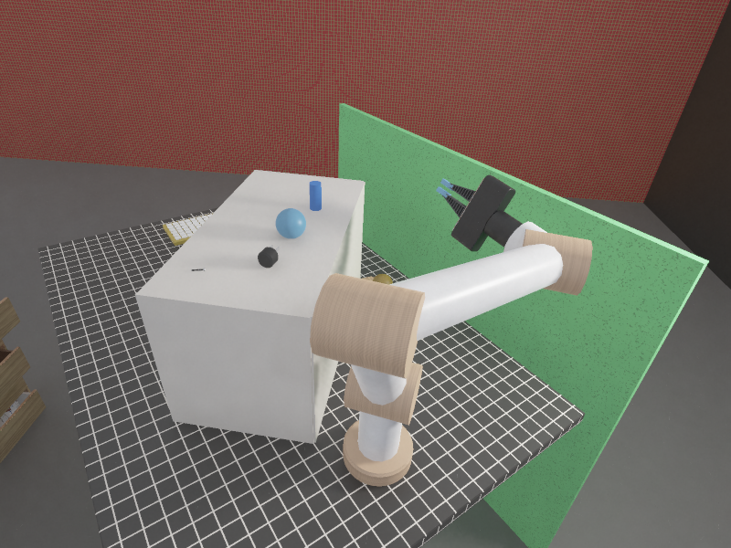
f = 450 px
Q: What's the 3D distance the ball at (291, 223) to point (519, 287)? I need it in cm. Just the number.
A: 40.9
Q: camera distance: point (111, 546) less than the cylinder at (315, 195)? Reply YES or NO.
A: YES.
Q: Give the depth of the charger at (268, 257) relative to the camera. I need it in cm. Just the number.
A: 75.3
Q: i need the depth for the ball at (291, 223)
I need it in cm. Just the number.
A: 81.7
Q: distance camera point (337, 374)
I need it in cm. Just the number.
A: 98.4
Q: What's the z-distance of point (165, 393) from the camera? I need it in cm. Just the number.
A: 81.9
Q: camera to point (519, 287) longer than camera to point (189, 384)? Reply YES or NO.
A: NO.
